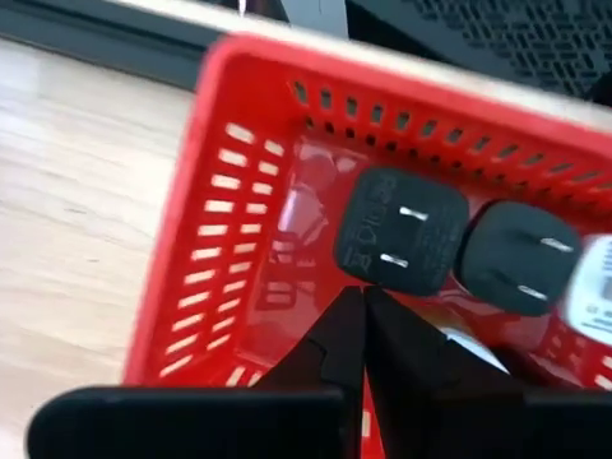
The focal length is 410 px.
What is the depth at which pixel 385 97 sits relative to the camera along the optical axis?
9.7 cm

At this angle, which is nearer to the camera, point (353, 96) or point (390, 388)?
point (390, 388)

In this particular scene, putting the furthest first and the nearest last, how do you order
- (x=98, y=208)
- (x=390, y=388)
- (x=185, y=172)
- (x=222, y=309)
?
(x=98, y=208)
(x=222, y=309)
(x=185, y=172)
(x=390, y=388)

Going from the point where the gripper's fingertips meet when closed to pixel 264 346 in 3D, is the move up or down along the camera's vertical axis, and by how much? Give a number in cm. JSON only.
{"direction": "down", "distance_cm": 2.5}

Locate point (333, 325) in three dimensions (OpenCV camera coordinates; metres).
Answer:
(0.005, 0.018, 0.079)

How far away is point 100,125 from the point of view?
0.165 meters

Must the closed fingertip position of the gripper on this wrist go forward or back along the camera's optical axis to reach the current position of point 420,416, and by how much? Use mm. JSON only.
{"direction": "back", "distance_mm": 48}

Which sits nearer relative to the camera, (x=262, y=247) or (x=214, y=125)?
(x=214, y=125)

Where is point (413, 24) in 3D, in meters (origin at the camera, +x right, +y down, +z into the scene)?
(0.107, -0.204, 0.409)

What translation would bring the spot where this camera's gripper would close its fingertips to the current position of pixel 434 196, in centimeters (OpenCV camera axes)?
(2.1, -2.9, 0.4)

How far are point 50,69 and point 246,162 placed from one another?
10.3 cm

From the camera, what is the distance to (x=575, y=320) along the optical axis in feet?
0.347

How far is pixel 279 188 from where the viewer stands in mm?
148

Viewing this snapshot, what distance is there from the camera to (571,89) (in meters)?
0.390

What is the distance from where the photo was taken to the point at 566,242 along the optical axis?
107 millimetres

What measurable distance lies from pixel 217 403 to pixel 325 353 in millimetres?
35

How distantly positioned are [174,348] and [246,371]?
44 millimetres

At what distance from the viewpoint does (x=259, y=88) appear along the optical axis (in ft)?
0.362

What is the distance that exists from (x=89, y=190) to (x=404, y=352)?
147mm

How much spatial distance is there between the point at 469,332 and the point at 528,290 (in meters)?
0.030

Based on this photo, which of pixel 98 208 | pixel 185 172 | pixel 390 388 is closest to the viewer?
pixel 390 388

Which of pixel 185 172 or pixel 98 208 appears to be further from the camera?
pixel 98 208

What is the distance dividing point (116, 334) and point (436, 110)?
14.9cm

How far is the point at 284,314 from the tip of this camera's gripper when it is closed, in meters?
0.053

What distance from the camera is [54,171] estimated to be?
169 millimetres

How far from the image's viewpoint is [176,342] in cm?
11.8

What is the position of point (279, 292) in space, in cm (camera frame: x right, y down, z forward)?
(-1.0, 2.4, 15.5)
